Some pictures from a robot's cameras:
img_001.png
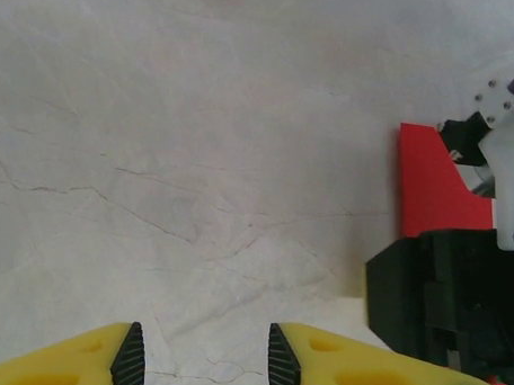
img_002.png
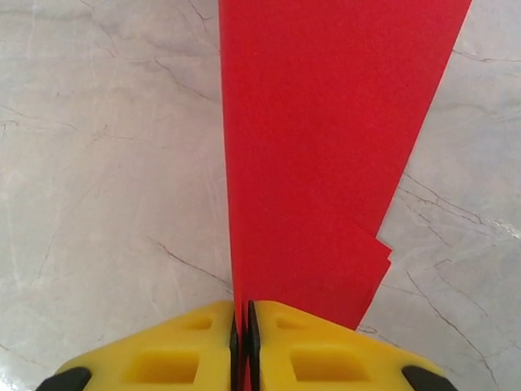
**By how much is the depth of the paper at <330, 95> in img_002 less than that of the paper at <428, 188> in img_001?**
6.9 inches

